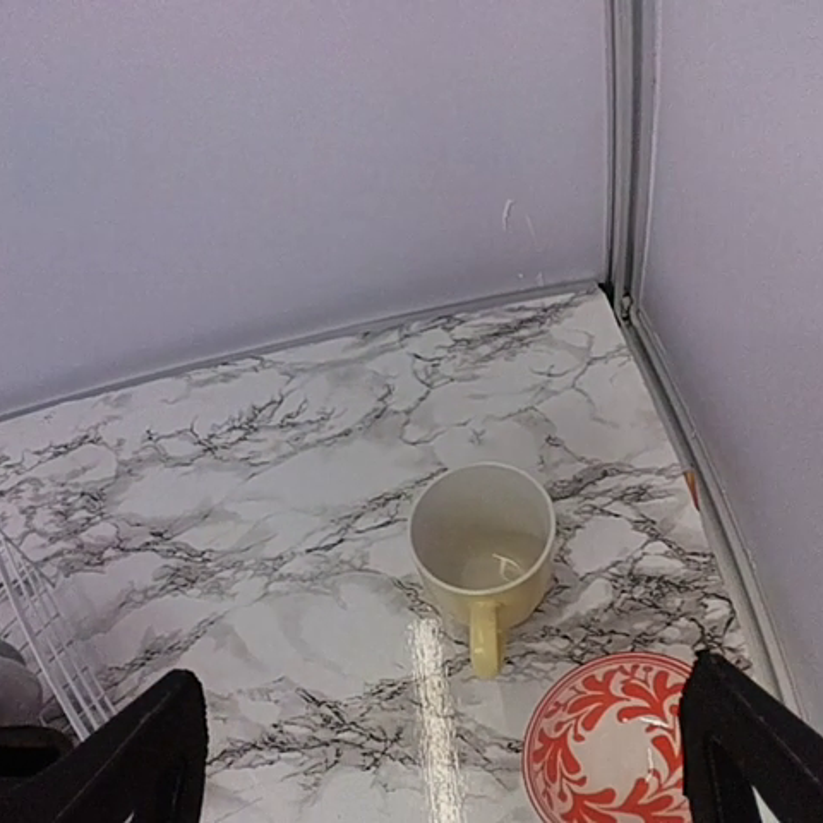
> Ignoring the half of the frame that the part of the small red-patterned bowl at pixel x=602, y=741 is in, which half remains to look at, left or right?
left
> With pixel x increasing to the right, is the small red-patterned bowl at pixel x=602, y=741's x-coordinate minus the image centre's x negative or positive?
positive
